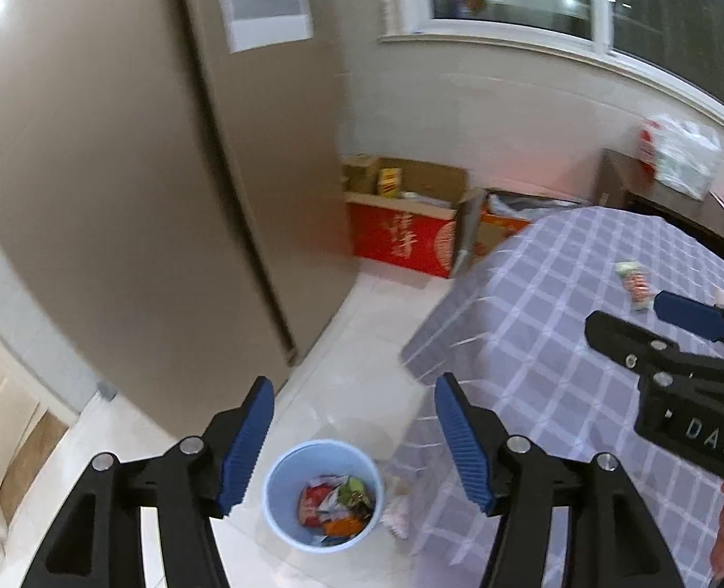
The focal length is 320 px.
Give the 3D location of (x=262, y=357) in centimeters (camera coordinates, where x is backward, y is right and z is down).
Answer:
(-88.2, -28.2, 18.0)

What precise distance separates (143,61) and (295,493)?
955 mm

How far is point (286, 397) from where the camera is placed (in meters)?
0.993

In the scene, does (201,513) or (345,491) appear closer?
(201,513)

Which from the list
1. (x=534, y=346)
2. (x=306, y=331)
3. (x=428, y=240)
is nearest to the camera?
(x=534, y=346)

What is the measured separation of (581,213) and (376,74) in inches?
41.23

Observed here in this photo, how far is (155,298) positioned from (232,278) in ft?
0.684

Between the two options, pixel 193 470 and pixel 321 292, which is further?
pixel 321 292

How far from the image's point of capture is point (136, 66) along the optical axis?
325 millimetres

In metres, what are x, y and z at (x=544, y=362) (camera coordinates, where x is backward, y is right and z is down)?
(-0.218, 0.141, 0.052)

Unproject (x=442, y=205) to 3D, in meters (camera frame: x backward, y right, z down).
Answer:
(-1.285, 0.335, -0.370)

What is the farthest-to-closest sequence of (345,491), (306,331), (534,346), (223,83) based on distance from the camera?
1. (306,331)
2. (345,491)
3. (223,83)
4. (534,346)

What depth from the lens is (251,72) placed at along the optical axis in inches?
21.32

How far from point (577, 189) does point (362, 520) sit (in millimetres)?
1278

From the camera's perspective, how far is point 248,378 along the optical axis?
84.1 cm

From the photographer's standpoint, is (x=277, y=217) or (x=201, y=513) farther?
(x=277, y=217)

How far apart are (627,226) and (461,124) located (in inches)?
35.10

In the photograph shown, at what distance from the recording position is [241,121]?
0.576 meters

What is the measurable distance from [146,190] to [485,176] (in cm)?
114.2

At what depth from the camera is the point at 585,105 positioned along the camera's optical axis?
754 mm

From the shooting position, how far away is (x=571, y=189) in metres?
0.982

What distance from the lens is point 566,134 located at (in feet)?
2.832

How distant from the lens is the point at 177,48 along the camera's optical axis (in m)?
0.379
